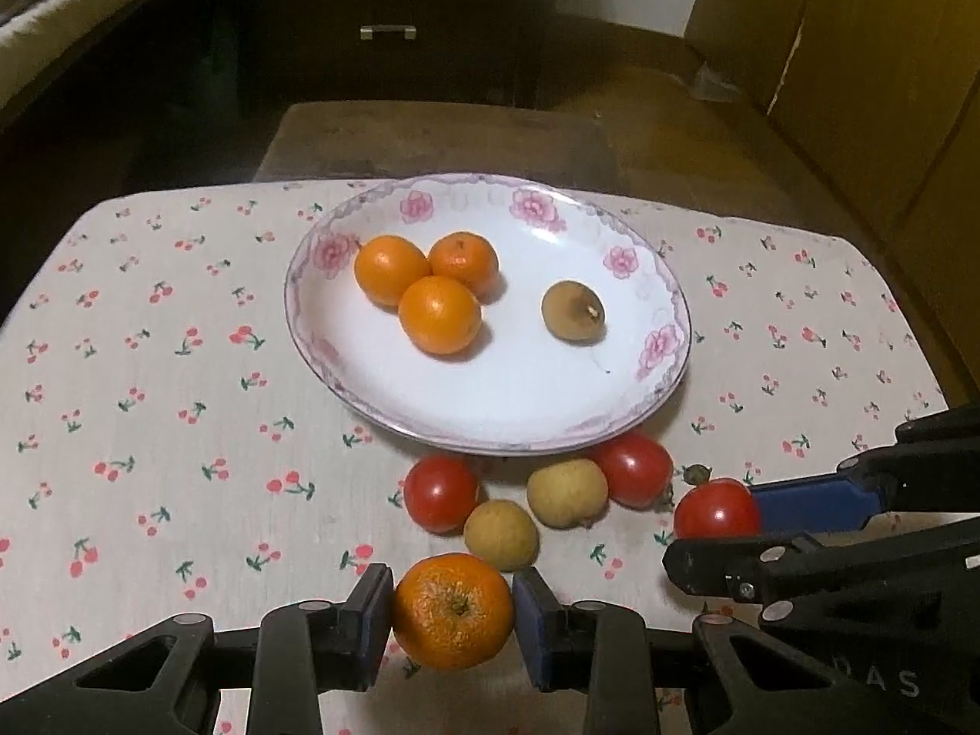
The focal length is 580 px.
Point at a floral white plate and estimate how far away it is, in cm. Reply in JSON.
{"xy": [620, 405], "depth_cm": 23.1}
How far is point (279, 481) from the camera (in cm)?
22.6
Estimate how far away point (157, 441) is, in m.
0.229
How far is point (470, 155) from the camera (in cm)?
39.1
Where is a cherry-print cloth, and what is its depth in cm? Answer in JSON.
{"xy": [112, 422], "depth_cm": 23.1}
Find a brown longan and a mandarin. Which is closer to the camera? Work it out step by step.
Brown longan: pixel (573, 309), depth ≈ 25.4 cm
Mandarin: pixel (453, 610), depth ≈ 14.2 cm
Comparison: 14.2 < 25.4
Answer: mandarin
